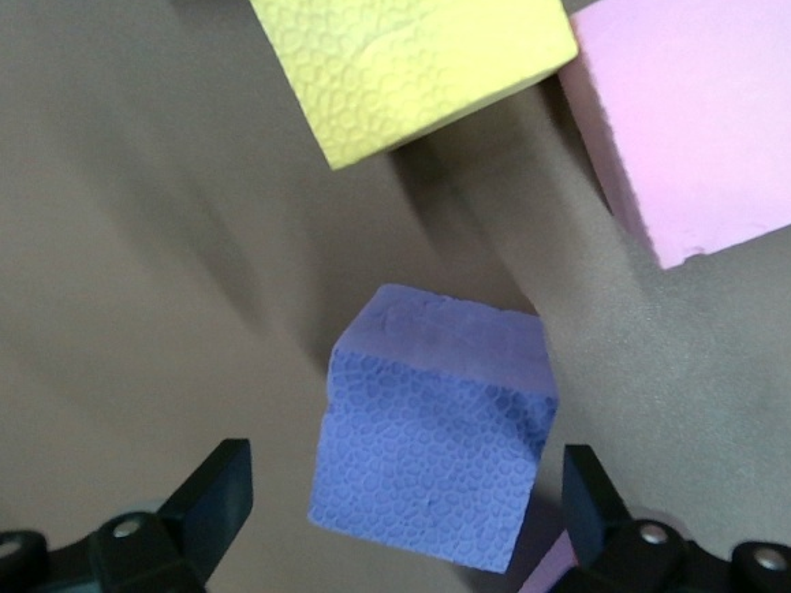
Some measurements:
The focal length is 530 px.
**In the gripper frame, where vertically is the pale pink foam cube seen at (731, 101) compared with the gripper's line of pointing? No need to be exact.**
10 cm up.

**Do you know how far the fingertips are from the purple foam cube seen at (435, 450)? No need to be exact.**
Approx. 3 cm.

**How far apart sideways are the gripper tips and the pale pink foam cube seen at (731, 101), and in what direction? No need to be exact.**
7 cm right.

